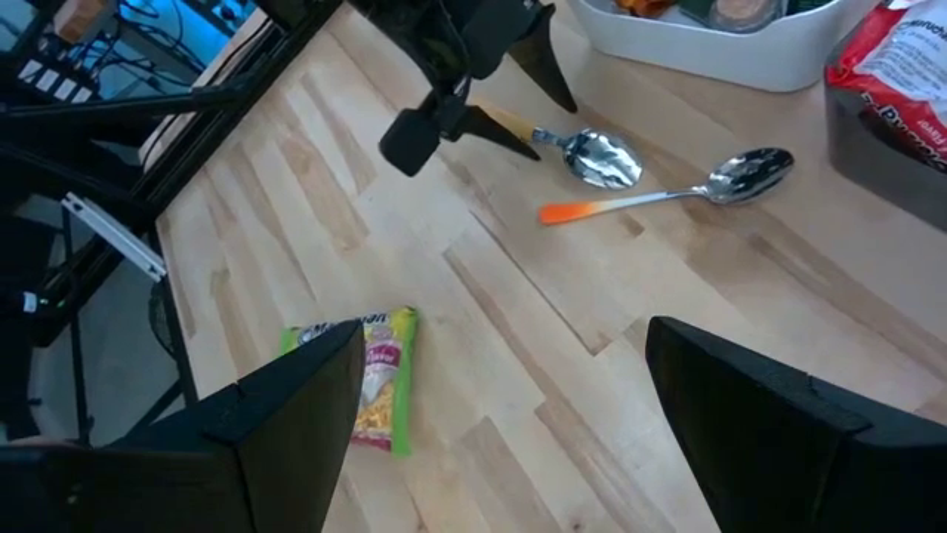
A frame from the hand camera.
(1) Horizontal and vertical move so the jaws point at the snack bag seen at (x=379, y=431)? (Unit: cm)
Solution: Left by 7.7 cm / down by 17.8 cm.
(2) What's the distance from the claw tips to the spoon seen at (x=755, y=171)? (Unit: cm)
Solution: 26.2 cm.
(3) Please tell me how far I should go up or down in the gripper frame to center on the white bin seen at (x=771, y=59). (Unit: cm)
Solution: Up by 7.0 cm.
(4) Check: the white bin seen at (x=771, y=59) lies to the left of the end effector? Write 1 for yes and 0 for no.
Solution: 0
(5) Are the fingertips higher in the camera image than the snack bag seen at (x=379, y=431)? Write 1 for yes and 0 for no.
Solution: 1.
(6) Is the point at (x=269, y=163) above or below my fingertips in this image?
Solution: Above.
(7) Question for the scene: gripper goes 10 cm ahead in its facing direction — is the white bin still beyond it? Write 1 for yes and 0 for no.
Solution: 1
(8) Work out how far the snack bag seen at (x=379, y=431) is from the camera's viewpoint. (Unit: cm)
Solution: 34.5 cm.
